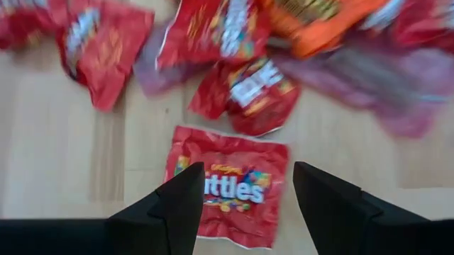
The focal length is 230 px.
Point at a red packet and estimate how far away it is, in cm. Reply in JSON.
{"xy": [245, 162], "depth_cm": 15.3}
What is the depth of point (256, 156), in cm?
15.4
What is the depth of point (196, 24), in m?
0.157
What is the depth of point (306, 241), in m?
0.148
